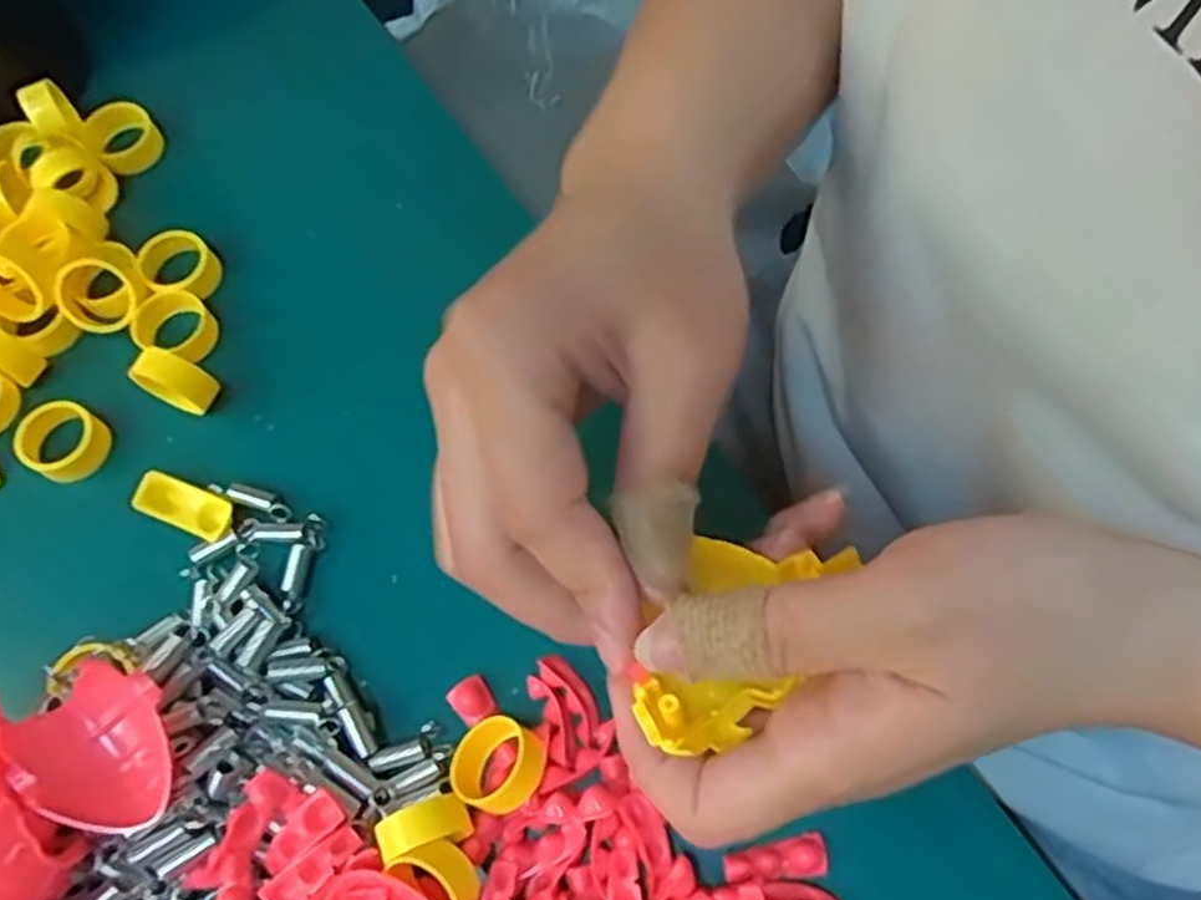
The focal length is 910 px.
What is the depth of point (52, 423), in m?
0.301
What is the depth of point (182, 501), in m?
0.295
